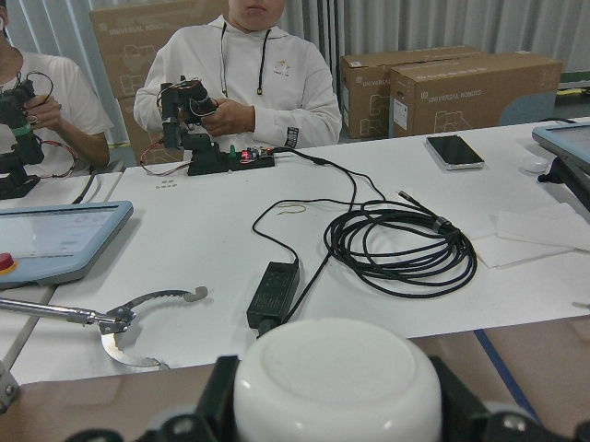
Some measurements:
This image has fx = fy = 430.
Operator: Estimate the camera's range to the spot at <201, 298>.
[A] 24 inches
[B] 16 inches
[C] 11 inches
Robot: [A]
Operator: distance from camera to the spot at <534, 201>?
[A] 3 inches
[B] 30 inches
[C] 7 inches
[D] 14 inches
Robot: [B]
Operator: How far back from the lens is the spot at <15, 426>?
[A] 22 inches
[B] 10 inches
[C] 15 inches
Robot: [C]
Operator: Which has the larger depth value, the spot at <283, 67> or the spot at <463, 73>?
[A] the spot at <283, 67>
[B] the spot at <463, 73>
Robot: [B]
